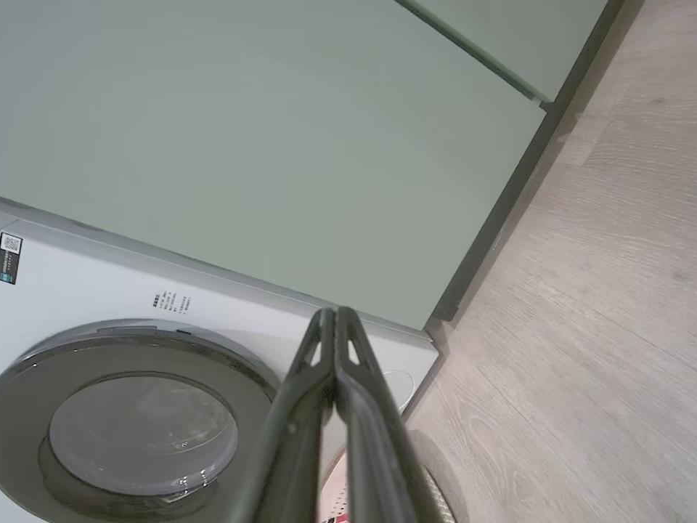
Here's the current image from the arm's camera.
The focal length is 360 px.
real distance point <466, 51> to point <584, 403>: 51.5 centimetres
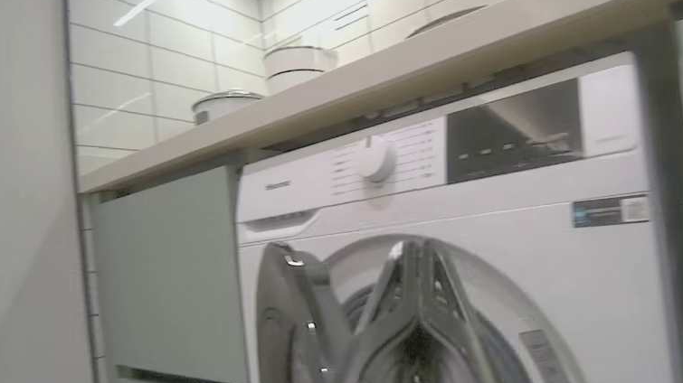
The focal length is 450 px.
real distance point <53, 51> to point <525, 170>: 135.0 centimetres
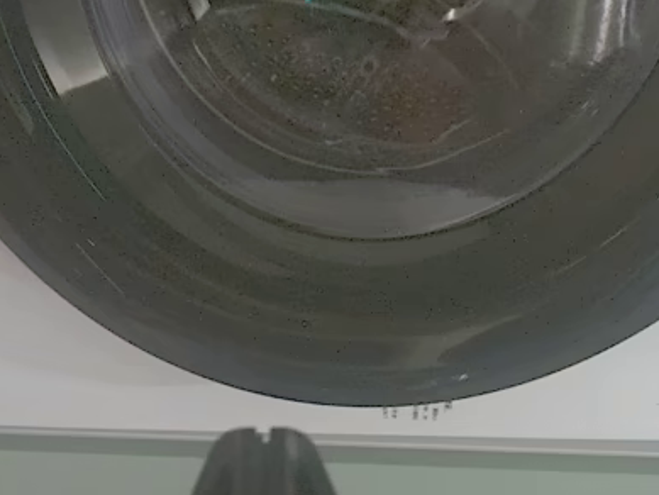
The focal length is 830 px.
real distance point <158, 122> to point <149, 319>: 11.3 centimetres
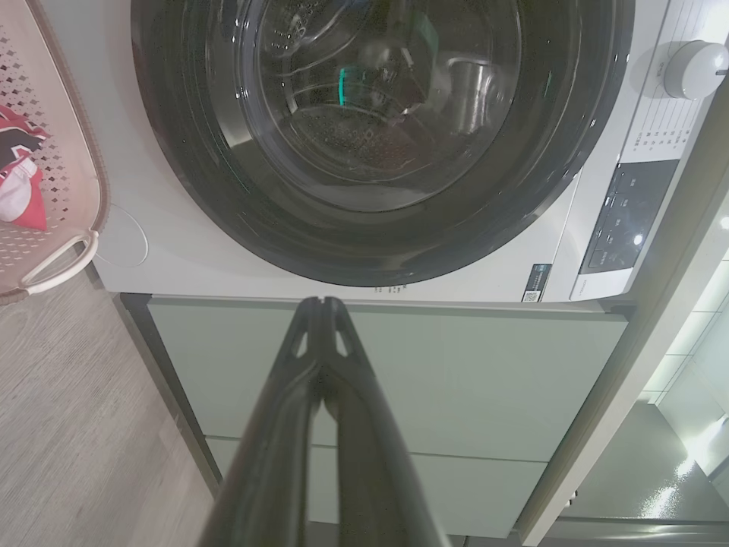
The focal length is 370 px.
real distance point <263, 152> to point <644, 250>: 53.6 centimetres
